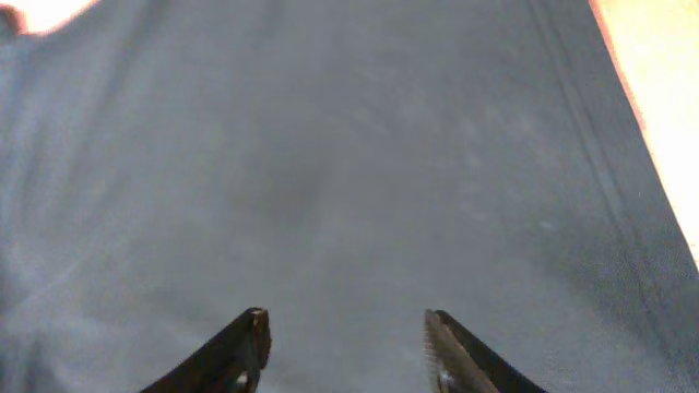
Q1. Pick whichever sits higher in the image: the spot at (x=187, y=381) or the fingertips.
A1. The fingertips

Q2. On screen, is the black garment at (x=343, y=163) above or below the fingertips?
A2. Above

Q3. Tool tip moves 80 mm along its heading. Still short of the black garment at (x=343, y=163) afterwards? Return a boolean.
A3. True

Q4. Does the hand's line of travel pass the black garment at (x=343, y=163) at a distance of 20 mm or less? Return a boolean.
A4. True

